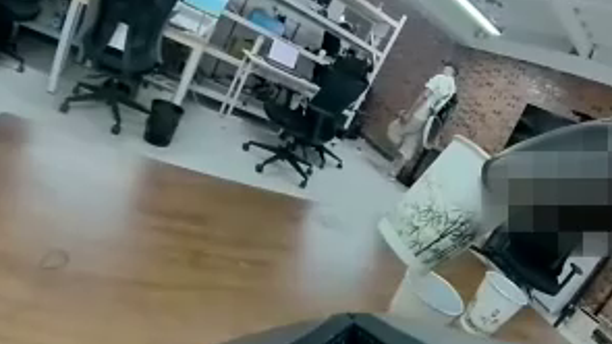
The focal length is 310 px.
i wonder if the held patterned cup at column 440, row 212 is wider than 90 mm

no

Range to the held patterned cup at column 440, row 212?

approx. 19.3 cm

